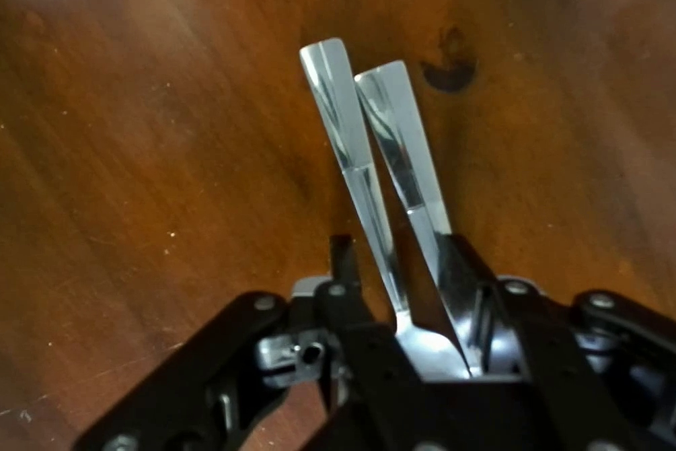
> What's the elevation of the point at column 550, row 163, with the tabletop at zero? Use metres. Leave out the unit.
0.000
